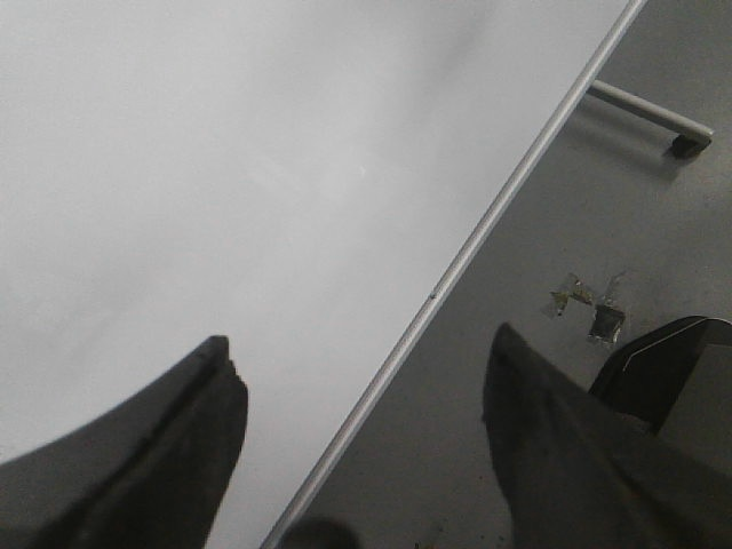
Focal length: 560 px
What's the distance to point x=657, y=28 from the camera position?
122.9 cm.
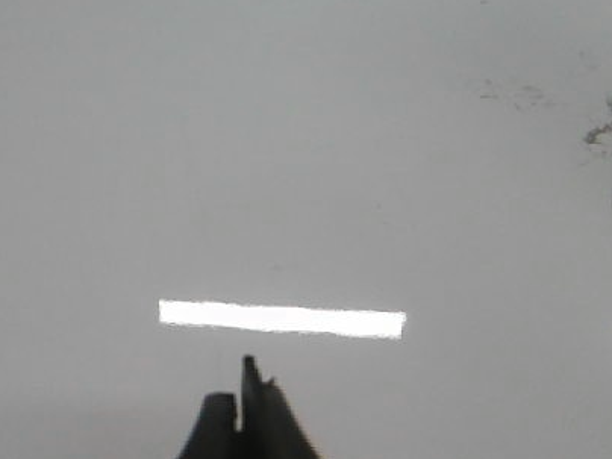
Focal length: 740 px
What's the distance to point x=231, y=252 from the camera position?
34.3 cm.
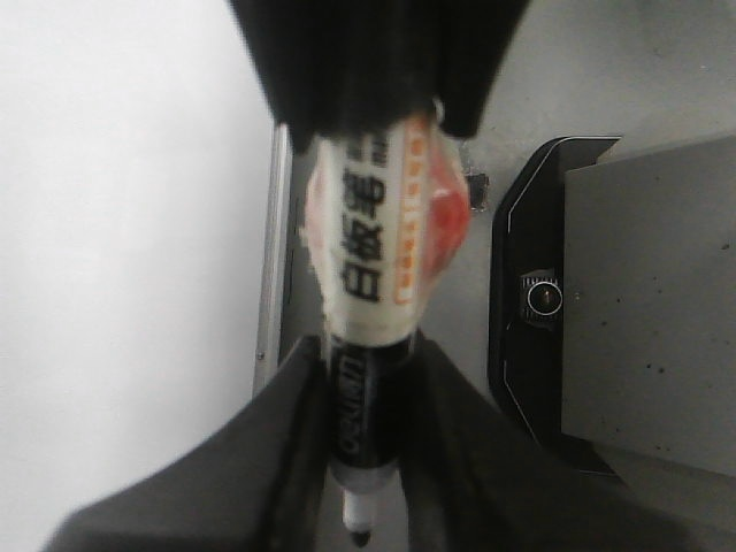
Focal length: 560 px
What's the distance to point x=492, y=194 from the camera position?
105.6 cm.
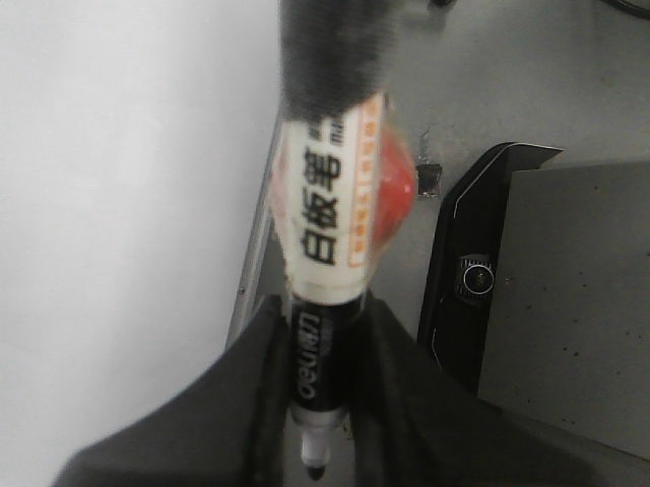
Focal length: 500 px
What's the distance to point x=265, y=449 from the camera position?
7.4 cm.
